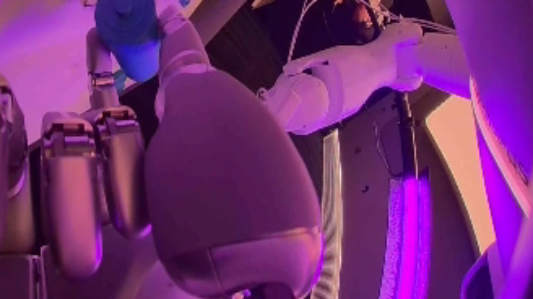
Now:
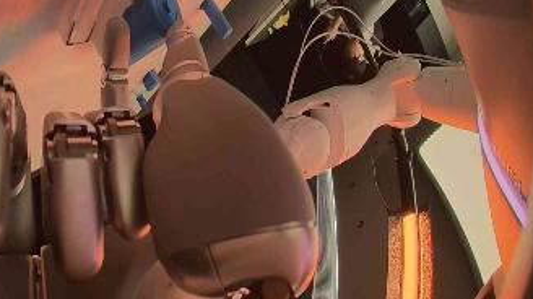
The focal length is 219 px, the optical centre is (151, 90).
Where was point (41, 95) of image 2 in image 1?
[62, 52]
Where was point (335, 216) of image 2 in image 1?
[341, 178]
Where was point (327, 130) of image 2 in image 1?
[325, 88]
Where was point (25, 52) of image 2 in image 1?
[47, 15]
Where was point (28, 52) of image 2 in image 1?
[50, 15]
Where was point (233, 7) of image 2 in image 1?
out of view
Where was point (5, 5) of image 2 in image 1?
out of view
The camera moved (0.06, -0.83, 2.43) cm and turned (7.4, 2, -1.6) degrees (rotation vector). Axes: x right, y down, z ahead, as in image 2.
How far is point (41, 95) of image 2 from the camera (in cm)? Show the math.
Match in image 1: (62, 52)
Lens distortion: too large to triangulate
Estimated depth ≈ 18.3 cm
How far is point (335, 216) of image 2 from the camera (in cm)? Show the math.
Match in image 1: (341, 178)
Lens distortion: too large to triangulate
Estimated depth ≈ 192.2 cm
